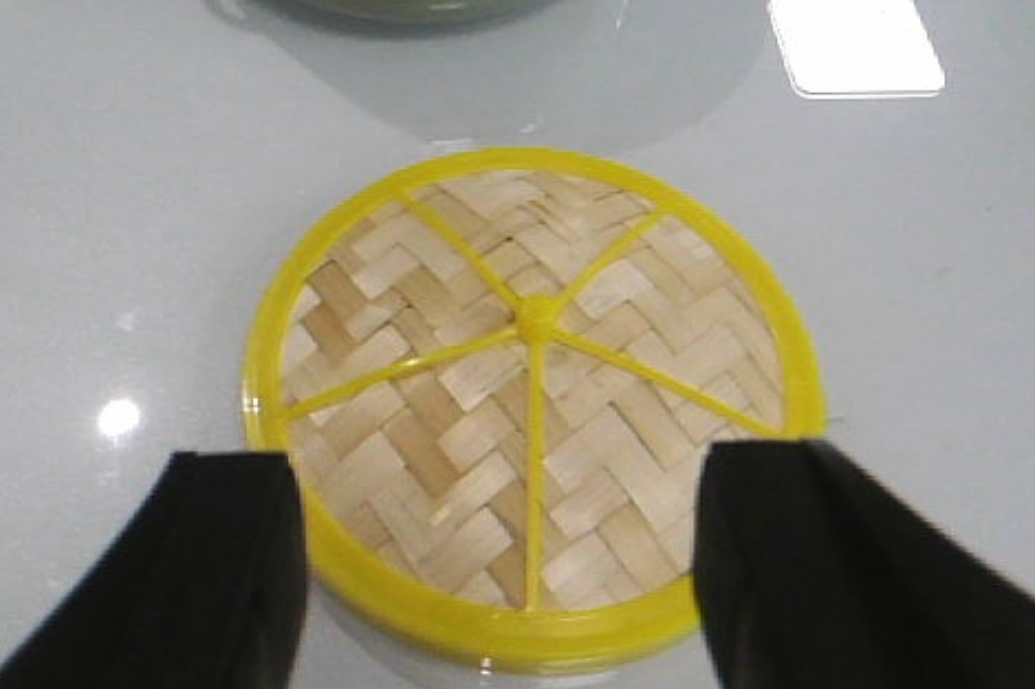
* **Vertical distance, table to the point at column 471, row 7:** 0.030 metres
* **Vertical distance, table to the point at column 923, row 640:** 0.298 metres
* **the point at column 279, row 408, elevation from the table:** 0.021 metres
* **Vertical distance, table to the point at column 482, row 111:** 0.000 metres
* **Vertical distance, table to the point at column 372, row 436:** 0.028 metres
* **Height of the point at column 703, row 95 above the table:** 0.000 metres
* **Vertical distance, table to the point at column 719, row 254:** 0.023 metres
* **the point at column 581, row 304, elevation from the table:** 0.038 metres
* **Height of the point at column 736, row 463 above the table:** 0.281 metres
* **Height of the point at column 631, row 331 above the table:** 0.035 metres
